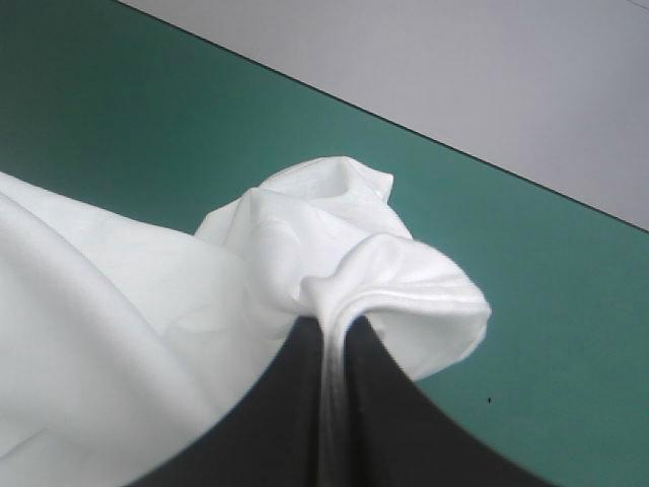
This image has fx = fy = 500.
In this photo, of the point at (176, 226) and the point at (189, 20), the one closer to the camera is the point at (176, 226).
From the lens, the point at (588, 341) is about 0.29 meters away.
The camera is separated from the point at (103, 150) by 0.29 meters.
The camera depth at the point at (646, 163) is 0.37 meters.
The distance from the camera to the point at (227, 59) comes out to 0.34 meters.
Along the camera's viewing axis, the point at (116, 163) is 0.28 meters out.
